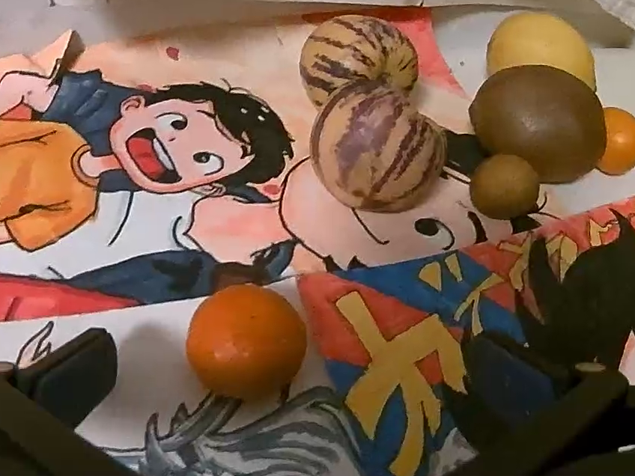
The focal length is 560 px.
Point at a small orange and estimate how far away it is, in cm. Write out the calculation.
Location: (245, 341)
Opposite edges: (188, 329), (306, 355)
Apparent size = √((306 − 188)² + (355 − 329)²) = 121 px
True size ≈ 3.4 cm
Distance = focal length × true size ÷ apparent size = 560 × 3.4 ÷ 121 = 15.7 cm
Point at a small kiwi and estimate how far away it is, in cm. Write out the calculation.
Location: (504, 186)
Opposite edges: (502, 220), (507, 155)
Apparent size = √((507 − 502)² + (220 − 155)²) = 65 px
True size ≈ 2.7 cm
Distance = focal length × true size ÷ apparent size = 560 × 2.7 ÷ 65 = 23.3 cm
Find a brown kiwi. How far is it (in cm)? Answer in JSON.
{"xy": [538, 123], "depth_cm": 22.2}
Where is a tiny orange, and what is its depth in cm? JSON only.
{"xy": [620, 141], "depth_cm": 24.2}
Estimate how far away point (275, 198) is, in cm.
22.0
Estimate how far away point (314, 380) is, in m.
0.161
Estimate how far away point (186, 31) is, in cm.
26.8
